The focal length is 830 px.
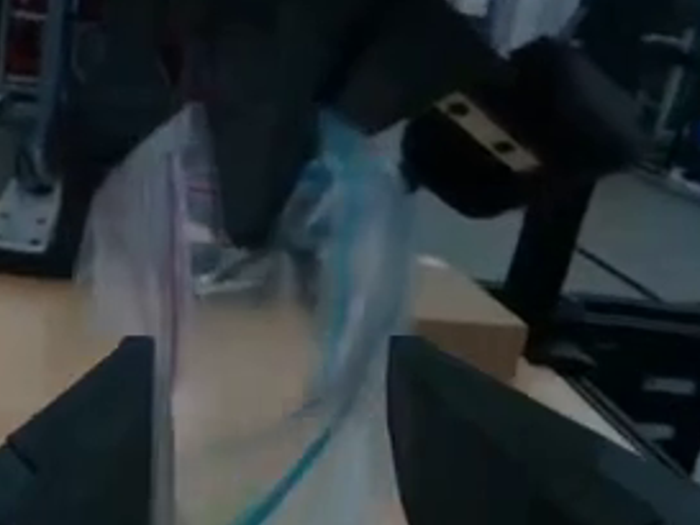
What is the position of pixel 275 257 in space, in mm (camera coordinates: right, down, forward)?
(-17, -1, 183)

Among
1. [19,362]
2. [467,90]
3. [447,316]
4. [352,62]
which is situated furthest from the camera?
[447,316]

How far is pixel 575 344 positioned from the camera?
2.360ft

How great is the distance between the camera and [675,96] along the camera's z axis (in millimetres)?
5290

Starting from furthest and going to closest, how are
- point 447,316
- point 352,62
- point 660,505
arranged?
point 447,316 → point 352,62 → point 660,505

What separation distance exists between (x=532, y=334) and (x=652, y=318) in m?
0.132

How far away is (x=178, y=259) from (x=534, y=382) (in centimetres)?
48.5

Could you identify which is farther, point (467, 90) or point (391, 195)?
point (467, 90)

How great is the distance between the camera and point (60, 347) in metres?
0.510

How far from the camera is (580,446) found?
80 millimetres

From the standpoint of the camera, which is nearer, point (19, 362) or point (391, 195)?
point (391, 195)

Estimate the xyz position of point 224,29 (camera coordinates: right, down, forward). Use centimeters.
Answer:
(-3.2, -5.9, 20.8)

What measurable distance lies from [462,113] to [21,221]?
1.619 feet

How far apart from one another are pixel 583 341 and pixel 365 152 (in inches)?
22.52

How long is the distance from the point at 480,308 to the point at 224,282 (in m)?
0.437

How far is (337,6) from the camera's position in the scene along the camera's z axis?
203 millimetres

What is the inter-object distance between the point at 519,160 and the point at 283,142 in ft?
0.316

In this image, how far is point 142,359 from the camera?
9.6cm

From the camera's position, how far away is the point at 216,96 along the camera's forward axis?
0.661 feet

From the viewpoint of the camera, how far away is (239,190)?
0.613 feet

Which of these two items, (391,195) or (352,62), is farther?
(352,62)

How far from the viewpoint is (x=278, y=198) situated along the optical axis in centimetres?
18.7

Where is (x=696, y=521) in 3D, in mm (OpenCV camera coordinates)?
(25, 19, 68)
